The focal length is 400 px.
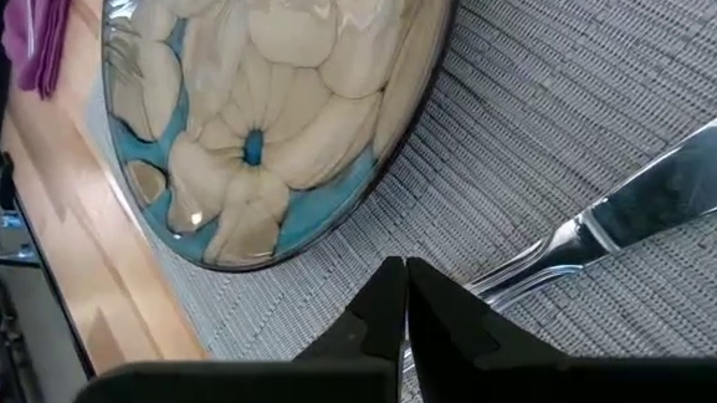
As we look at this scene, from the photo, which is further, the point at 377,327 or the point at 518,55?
the point at 518,55

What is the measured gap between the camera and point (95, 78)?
30.6 centimetres

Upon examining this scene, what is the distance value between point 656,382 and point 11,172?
56.9 centimetres

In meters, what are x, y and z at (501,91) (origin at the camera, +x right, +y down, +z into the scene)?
(0.043, -0.033, 0.119)

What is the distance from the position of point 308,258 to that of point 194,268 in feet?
0.293

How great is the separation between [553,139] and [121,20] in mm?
216

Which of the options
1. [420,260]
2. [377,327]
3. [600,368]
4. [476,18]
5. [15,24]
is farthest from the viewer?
[15,24]

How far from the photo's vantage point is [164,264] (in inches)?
9.60

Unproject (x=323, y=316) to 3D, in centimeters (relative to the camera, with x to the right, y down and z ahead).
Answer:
(-1.4, 4.7, 16.4)

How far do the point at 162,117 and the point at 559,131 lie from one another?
18.3 cm

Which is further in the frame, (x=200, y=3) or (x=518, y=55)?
(x=200, y=3)

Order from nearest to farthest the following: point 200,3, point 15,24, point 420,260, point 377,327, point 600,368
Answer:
point 600,368 < point 377,327 < point 420,260 < point 200,3 < point 15,24

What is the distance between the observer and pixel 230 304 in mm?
203

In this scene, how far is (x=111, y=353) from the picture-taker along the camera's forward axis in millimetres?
294

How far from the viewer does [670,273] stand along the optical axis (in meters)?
0.094

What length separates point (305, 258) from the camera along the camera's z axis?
0.170 metres

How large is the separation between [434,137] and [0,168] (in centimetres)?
52.8

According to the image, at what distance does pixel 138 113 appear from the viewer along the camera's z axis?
0.210m

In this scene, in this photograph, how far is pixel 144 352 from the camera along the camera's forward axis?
26.2 centimetres

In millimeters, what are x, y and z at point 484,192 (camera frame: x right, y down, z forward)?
(38, -3, 123)

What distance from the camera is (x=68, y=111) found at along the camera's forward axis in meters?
0.339

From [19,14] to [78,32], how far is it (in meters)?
0.109
